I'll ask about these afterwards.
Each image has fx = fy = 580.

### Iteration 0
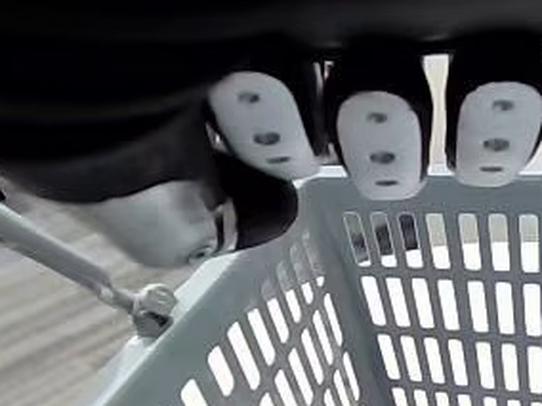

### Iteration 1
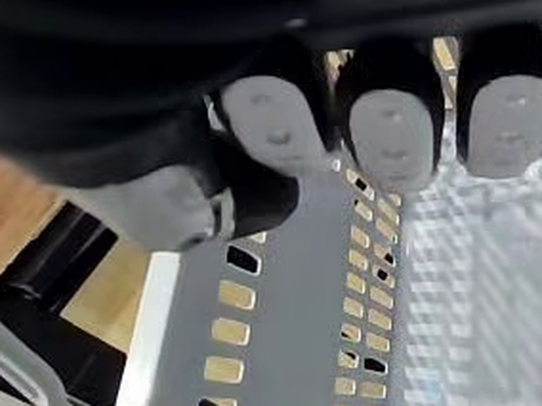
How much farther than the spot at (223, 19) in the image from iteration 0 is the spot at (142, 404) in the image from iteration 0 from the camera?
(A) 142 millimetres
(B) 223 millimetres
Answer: A
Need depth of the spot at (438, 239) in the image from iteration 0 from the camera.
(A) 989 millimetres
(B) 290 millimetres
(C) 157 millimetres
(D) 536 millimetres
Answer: B
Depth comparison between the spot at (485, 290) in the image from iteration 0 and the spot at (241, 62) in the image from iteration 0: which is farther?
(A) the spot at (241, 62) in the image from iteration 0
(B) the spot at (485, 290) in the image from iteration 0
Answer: B
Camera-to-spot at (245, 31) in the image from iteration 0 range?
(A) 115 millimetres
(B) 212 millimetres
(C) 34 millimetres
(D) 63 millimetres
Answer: D
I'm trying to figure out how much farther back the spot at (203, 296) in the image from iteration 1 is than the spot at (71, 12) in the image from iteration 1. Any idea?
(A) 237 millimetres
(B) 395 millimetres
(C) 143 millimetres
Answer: C
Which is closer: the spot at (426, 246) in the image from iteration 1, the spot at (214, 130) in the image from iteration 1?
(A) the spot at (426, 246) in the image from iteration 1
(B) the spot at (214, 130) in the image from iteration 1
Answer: B
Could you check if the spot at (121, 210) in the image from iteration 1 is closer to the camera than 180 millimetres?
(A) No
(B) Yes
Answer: B
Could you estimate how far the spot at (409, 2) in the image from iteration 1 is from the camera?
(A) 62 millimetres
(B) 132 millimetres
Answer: A
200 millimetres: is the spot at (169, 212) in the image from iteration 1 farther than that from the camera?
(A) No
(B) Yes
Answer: A
